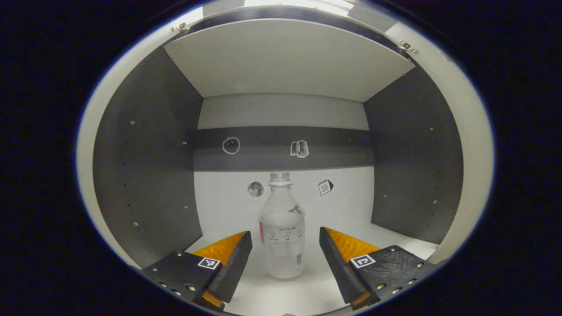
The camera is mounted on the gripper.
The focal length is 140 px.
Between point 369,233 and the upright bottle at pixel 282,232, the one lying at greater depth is point 369,233.
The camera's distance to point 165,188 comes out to 18.7 centimeters.
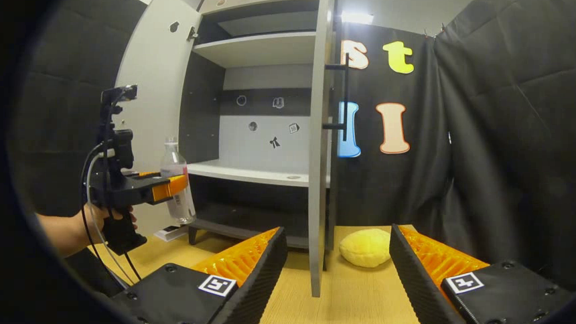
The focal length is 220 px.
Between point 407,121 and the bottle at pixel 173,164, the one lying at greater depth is point 407,121.
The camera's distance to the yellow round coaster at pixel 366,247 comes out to 59.5 centimeters.
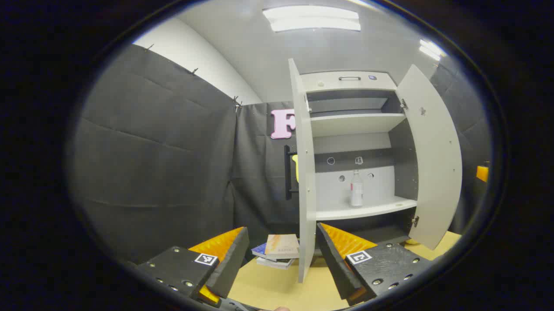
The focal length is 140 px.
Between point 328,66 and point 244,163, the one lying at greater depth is point 328,66.
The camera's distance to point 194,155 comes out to 83.0 centimeters.
